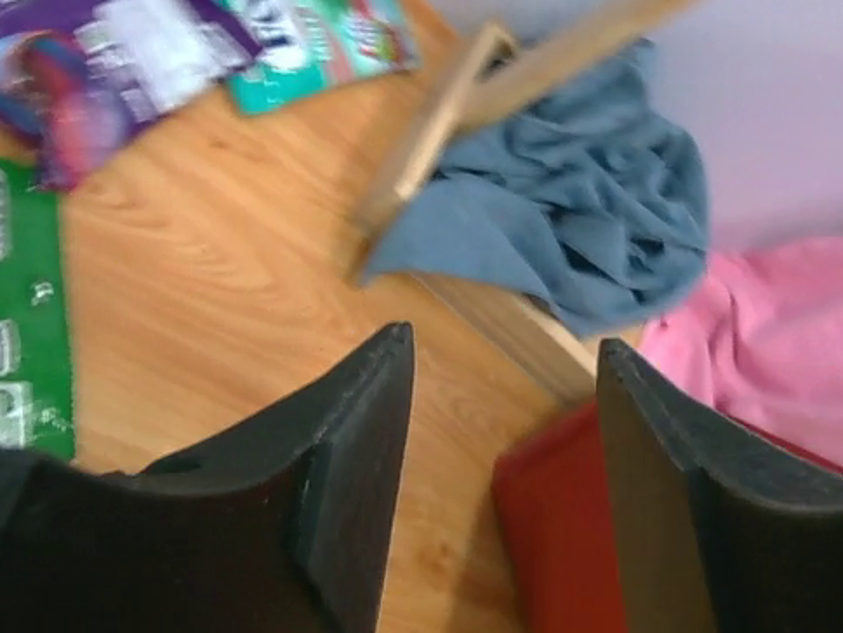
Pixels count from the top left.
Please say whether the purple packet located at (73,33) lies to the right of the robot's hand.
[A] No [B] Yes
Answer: [A] No
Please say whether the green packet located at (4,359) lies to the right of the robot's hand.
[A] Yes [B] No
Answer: [B] No
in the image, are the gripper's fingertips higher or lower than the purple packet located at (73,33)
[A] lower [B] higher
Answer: [A] lower
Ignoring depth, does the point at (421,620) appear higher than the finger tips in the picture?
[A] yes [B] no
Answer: [B] no
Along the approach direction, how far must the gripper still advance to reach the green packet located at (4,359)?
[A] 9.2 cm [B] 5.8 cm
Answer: [B] 5.8 cm
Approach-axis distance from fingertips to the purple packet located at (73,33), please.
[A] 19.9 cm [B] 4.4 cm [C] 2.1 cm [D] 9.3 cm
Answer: [A] 19.9 cm
